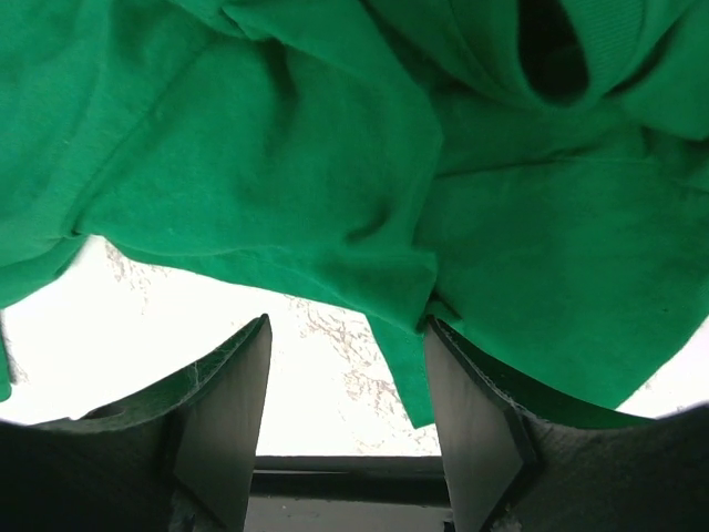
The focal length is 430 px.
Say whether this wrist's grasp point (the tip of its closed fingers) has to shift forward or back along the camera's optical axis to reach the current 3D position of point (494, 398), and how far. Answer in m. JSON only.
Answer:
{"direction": "back", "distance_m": 0.069}

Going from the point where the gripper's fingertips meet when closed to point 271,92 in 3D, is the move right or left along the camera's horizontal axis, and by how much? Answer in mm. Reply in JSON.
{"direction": "left", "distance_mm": 22}

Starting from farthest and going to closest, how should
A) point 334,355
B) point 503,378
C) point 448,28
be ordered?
point 334,355, point 448,28, point 503,378

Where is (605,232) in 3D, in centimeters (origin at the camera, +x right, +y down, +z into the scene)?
(8.0, -1.1, 13.6)

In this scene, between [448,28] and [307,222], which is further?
[307,222]

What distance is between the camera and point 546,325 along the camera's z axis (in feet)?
0.482

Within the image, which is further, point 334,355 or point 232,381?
point 334,355

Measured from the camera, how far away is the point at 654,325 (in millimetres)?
133

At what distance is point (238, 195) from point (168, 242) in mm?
41

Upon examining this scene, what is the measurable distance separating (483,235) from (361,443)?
0.144 meters

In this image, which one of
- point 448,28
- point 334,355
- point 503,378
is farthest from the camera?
point 334,355

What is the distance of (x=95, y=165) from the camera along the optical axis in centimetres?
14.2

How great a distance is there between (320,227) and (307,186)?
0.57 inches

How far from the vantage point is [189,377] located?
0.092 metres

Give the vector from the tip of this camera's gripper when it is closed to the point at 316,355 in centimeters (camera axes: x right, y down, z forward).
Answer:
(-1.6, 2.3, 6.6)

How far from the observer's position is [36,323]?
27.9 cm

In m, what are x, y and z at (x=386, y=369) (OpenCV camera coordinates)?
(0.016, 0.048, 0.205)

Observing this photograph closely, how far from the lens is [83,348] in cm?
27.5

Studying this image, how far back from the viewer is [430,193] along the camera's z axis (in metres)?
0.145

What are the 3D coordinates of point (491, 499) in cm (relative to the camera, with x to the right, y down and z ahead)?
(2.5, 4.3, 7.9)

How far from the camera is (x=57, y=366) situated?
0.296 m

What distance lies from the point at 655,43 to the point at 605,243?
2.35 inches

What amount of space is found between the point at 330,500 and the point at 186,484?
0.224m

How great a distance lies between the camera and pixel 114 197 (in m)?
0.158

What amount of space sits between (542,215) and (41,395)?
364 millimetres

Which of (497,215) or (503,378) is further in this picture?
(497,215)

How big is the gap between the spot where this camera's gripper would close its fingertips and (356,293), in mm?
16
